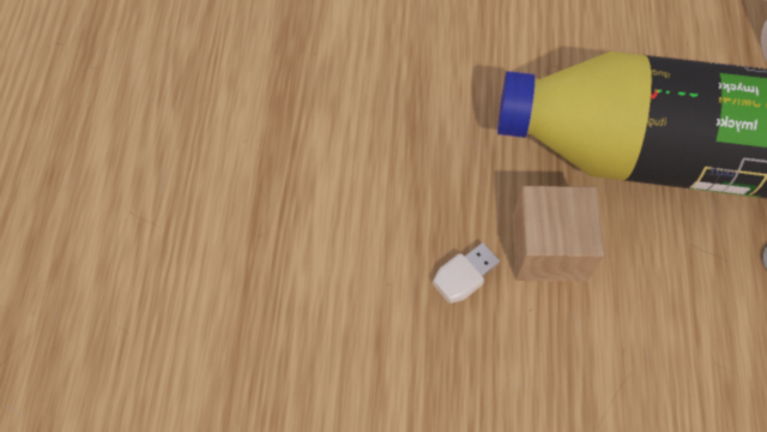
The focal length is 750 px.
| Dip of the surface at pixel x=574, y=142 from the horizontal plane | 74 deg |
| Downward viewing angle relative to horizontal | 65 deg |
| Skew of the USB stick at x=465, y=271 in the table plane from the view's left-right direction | 38 deg |
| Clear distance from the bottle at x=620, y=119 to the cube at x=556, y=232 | 1 centimetre |
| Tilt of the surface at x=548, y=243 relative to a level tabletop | 0 deg |
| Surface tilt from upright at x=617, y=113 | 59 deg |
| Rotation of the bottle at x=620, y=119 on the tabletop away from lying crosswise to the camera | 9 deg |
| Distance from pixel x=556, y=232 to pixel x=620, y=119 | 6 centimetres |
